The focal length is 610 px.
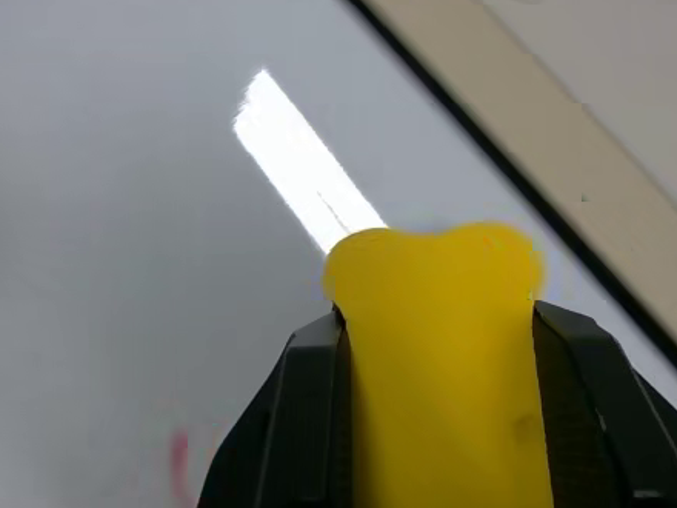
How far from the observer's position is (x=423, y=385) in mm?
87

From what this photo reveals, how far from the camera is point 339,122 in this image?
0.419 feet

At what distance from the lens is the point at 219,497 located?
0.208ft

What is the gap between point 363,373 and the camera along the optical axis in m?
0.089

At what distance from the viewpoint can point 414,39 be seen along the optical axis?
0.438 ft

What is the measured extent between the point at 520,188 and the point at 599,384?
0.195 ft

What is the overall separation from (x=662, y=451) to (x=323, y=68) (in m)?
0.100

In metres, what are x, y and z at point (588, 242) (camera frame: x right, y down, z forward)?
(0.050, -0.002, 0.118)

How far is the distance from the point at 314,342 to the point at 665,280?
73mm

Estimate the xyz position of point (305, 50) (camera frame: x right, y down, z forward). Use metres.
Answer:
(-0.007, -0.044, 0.134)

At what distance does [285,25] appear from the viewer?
0.445ft

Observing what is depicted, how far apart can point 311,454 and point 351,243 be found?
40mm

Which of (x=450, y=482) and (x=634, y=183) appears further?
(x=634, y=183)

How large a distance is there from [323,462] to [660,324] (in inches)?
3.11

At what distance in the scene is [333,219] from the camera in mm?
121

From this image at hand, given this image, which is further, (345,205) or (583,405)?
(345,205)

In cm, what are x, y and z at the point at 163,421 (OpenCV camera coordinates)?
(-3.2, 3.1, 11.2)

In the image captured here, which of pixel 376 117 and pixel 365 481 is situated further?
pixel 376 117

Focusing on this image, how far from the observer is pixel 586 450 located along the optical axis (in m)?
0.067

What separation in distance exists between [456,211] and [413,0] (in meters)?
0.051

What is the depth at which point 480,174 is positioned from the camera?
0.403 ft
